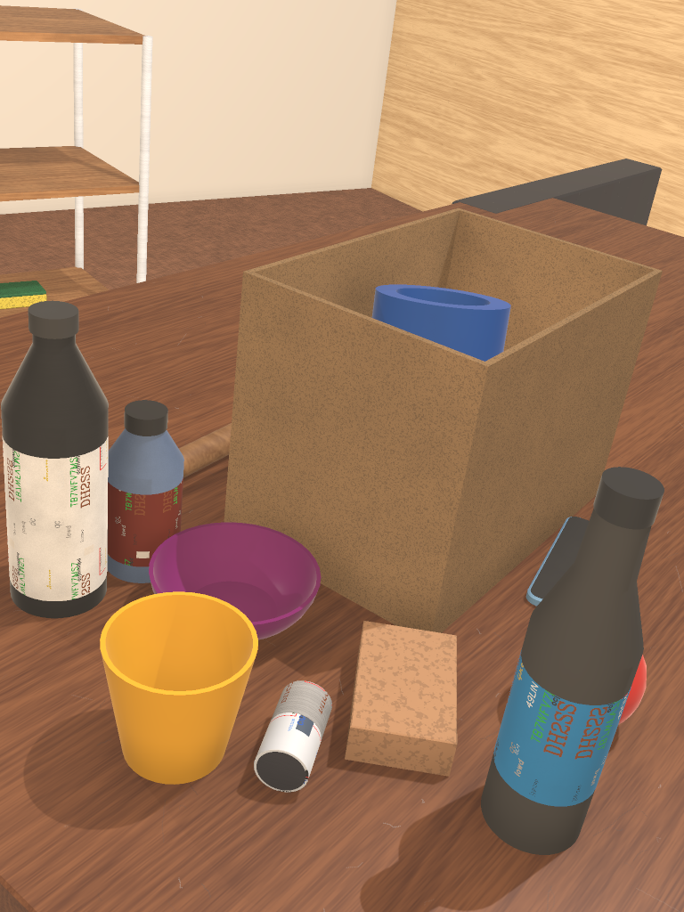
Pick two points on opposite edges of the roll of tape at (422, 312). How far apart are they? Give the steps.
Real span: about 10.6 cm
Opposite edges: (374, 300), (506, 333)
Span in the image = sqrt((506 - 374)^2 + (333 - 300)^2) = 136 px
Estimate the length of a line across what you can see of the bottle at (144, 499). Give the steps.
Real span: about 13.7 cm
Opposite edges: (144, 583), (146, 400)
Span in the image = sqrt((146 - 144)^2 + (583 - 400)^2) = 183 px
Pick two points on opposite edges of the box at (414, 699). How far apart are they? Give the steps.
Real span: about 6.5 cm
Opposite edges: (354, 690), (456, 706)
Span in the image = sqrt((456 - 354)^2 + (706 - 690)^2) = 103 px
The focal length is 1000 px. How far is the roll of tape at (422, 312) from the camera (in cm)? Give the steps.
Distance = focal length * real span / span in the image = 1000 * 10.6 / 136 = 77.9 cm
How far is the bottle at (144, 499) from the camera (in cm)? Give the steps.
Distance = focal length * real span / span in the image = 1000 * 13.7 / 183 = 74.9 cm
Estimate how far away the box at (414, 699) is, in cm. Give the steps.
Distance = focal length * real span / span in the image = 1000 * 6.5 / 103 = 63.1 cm
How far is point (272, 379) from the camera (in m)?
0.72
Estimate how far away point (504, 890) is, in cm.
54.6
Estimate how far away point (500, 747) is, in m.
0.56
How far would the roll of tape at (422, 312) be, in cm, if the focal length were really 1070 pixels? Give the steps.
Distance = focal length * real span / span in the image = 1070 * 10.6 / 136 = 83.4 cm
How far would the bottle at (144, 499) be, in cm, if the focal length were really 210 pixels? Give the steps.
Distance = focal length * real span / span in the image = 210 * 13.7 / 183 = 15.7 cm
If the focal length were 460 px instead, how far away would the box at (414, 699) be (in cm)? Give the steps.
Distance = focal length * real span / span in the image = 460 * 6.5 / 103 = 29.0 cm
